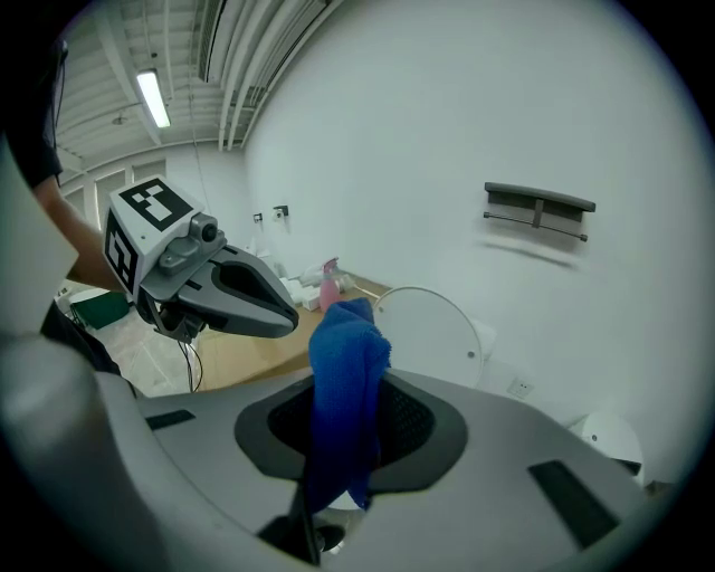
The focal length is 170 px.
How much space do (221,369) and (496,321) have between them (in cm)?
87.0

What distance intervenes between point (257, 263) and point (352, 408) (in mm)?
171

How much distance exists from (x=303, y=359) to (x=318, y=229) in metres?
0.940

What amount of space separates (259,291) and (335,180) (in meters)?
0.947

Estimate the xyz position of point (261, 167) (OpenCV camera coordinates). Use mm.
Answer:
(-1281, -1578, 1804)

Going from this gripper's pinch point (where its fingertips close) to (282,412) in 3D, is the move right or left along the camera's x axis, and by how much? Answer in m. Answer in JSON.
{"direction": "left", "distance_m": 0.024}

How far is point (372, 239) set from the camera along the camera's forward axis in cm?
81.3

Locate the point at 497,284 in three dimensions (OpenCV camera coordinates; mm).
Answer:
(456, -2, 458)

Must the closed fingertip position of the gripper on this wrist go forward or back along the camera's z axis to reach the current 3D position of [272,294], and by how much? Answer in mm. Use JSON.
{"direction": "forward", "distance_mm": 47}

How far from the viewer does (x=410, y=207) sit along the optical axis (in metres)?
0.614

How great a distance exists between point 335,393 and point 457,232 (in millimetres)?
611

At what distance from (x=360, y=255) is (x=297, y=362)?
636 millimetres

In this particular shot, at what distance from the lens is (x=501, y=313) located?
0.466m

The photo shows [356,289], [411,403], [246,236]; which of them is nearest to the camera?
[411,403]

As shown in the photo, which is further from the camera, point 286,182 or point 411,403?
point 286,182

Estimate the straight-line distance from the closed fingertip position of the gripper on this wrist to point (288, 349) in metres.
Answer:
0.419

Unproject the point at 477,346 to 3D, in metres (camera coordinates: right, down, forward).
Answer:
(0.267, 0.138, 0.317)

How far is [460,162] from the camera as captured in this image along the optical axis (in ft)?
1.391

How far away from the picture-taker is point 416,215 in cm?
60.8

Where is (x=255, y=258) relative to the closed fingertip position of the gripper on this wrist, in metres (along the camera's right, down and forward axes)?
(-0.110, -0.083, 0.067)

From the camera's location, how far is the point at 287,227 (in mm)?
1582

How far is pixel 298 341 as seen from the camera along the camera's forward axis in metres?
0.489

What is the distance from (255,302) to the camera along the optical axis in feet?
0.446

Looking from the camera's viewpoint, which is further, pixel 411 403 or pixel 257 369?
pixel 257 369

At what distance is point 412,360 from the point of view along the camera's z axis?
19.17 inches

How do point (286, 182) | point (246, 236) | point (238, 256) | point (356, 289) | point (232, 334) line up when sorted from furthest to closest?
1. point (246, 236)
2. point (286, 182)
3. point (356, 289)
4. point (232, 334)
5. point (238, 256)

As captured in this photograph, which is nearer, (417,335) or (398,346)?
(417,335)
